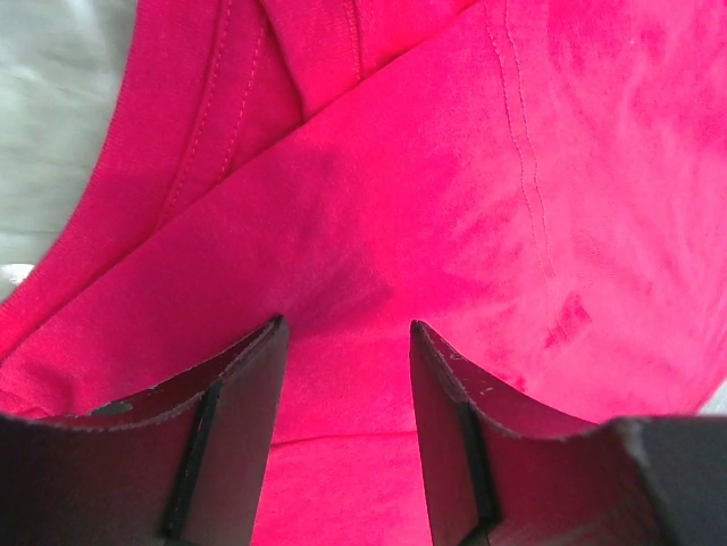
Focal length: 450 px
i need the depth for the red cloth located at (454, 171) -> roughly 0.155 metres
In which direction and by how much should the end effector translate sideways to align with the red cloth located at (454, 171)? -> 0.038 metres to the right
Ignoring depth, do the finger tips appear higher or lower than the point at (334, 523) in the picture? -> higher
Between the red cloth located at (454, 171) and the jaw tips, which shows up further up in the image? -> the red cloth located at (454, 171)
